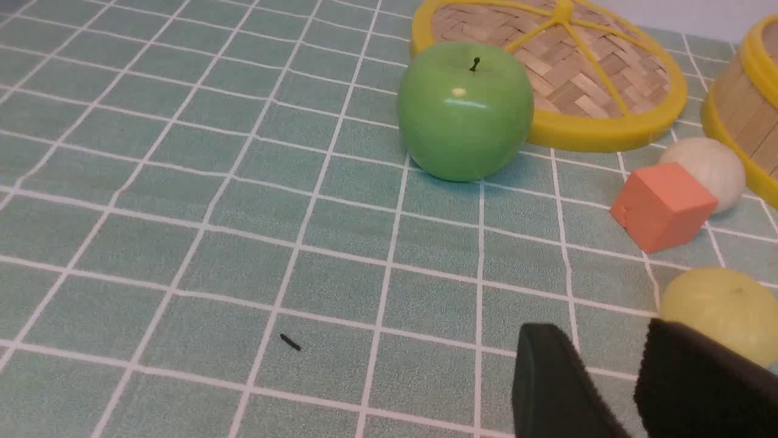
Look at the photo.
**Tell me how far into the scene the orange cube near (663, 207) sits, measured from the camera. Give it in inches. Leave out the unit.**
11.7

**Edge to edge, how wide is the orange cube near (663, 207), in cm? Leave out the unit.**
4.8

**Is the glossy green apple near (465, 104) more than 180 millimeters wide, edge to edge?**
No

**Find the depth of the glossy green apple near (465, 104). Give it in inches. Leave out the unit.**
11.2

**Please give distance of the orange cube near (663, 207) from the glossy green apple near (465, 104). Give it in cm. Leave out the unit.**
12.1

